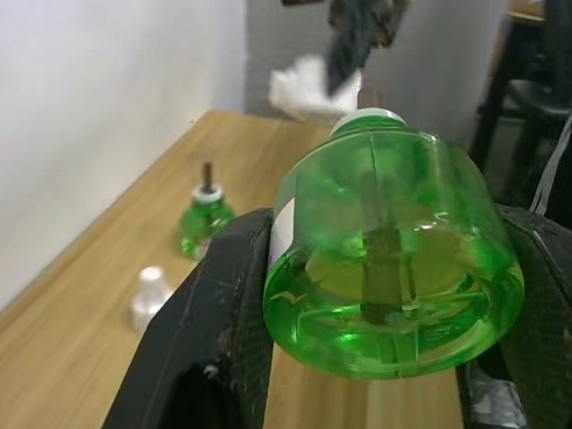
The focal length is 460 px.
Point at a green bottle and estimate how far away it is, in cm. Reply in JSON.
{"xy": [405, 252], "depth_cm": 6.8}
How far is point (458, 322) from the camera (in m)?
0.076
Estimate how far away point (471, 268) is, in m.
0.070
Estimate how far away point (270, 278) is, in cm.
6.9
